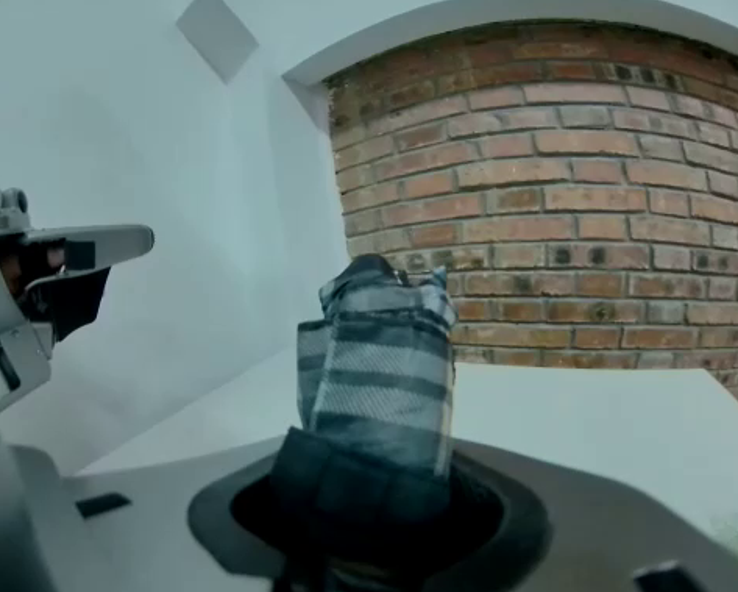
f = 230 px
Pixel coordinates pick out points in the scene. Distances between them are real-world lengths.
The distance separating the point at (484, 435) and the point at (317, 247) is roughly 50.6 centimeters.
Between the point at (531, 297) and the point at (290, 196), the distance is 57.6 centimeters.
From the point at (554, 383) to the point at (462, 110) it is 56.5 centimeters.
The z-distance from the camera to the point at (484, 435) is 21.3 centimeters.
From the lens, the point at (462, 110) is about 44.1 centimeters away.
